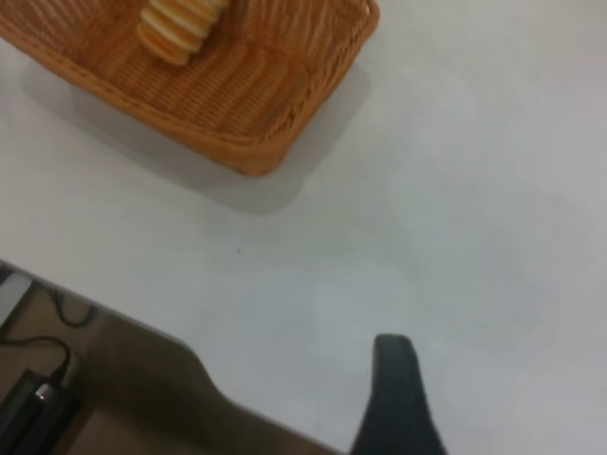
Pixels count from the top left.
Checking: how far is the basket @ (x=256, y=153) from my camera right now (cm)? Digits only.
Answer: 42.2
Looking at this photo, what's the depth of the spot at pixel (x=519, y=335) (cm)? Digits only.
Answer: 46.0
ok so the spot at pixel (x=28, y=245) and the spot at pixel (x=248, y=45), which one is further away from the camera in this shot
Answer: spot at pixel (x=248, y=45)
